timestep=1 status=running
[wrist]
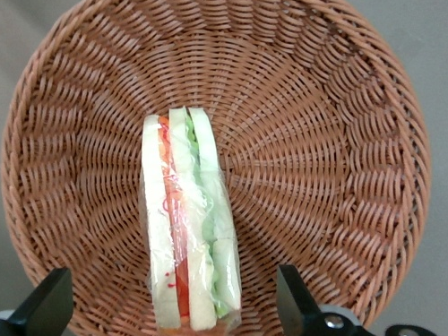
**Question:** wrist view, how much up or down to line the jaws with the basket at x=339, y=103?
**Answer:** Up 6.6 cm

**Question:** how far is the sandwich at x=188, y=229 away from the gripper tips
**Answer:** About 3.2 cm

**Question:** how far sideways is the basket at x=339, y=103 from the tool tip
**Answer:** Right 11.9 cm

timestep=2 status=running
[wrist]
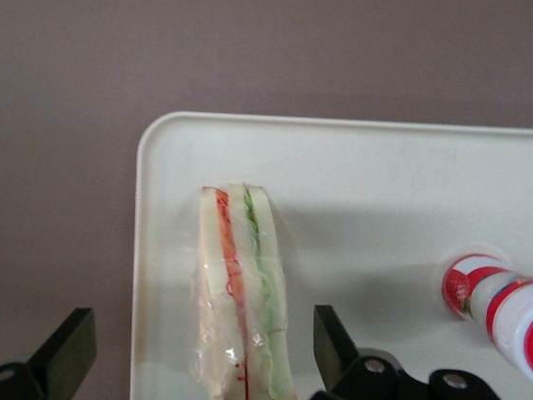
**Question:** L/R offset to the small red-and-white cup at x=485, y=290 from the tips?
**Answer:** Right 17.5 cm

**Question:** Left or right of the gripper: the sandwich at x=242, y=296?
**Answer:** Right

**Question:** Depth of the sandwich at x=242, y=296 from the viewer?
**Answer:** About 20.0 cm

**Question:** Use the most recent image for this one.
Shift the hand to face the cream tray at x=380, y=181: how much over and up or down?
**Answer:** Right 12.4 cm and up 3.0 cm

